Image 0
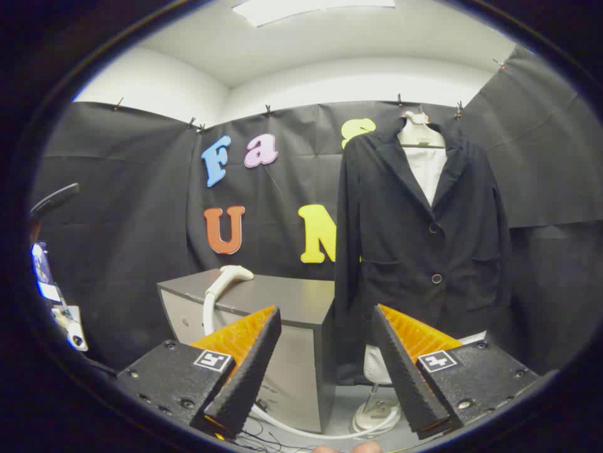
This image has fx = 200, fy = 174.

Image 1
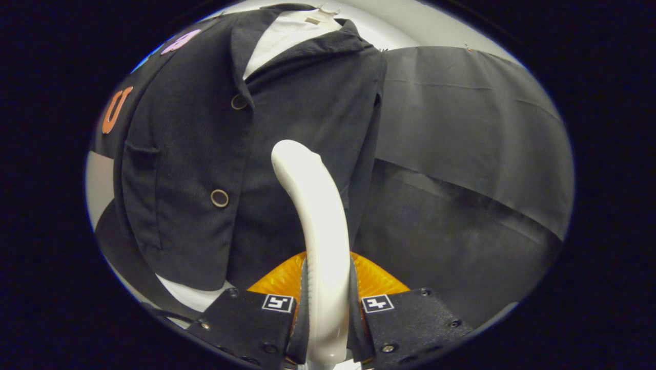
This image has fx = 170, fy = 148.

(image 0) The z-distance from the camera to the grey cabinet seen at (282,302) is 47.6 cm.
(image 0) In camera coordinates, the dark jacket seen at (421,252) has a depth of 39.0 cm.
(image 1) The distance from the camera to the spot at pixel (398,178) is 44.0 cm.
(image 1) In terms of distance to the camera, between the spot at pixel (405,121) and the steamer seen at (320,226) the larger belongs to the spot at pixel (405,121).
